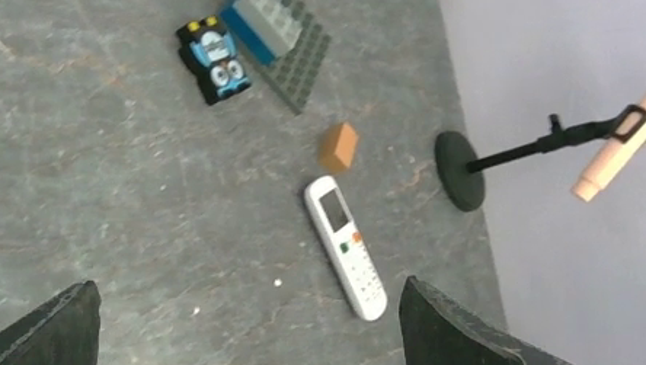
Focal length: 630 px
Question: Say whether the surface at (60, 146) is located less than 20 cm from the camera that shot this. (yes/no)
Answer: No

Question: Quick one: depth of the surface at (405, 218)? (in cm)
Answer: About 74.9 cm

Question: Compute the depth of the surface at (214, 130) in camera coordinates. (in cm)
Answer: About 53.5 cm

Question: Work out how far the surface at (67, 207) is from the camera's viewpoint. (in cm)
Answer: About 40.0 cm

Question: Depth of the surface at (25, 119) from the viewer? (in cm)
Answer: About 39.5 cm

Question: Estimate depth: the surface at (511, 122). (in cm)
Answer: About 99.7 cm

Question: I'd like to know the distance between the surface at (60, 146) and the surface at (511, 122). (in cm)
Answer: About 75.0 cm

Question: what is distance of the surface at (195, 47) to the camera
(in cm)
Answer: About 52.1 cm

